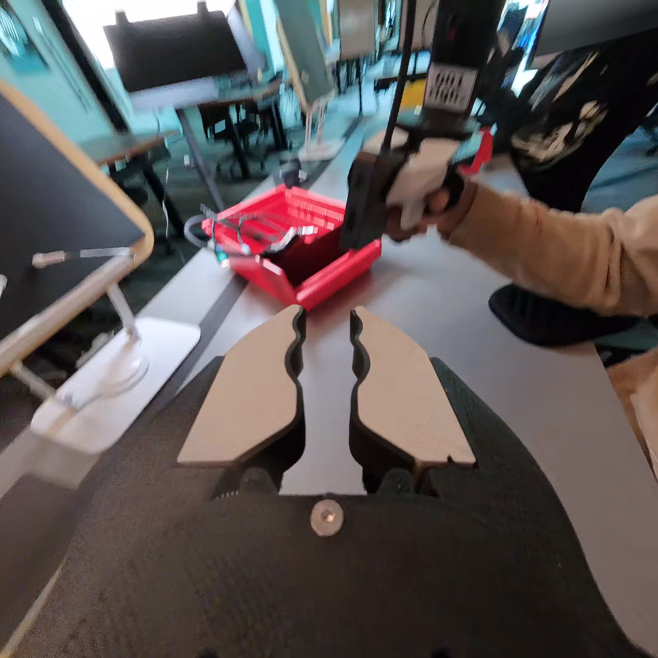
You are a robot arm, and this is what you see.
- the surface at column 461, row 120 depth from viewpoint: 243 millimetres.
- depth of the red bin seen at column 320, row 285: 453 millimetres.
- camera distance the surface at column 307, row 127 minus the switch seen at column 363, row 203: 853 millimetres.
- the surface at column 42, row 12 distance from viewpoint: 3323 millimetres.
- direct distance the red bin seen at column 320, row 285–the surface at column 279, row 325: 351 millimetres.
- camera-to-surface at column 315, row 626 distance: 38 millimetres.
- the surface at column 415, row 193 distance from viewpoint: 190 millimetres.
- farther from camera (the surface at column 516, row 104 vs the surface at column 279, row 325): The surface at column 516, row 104.
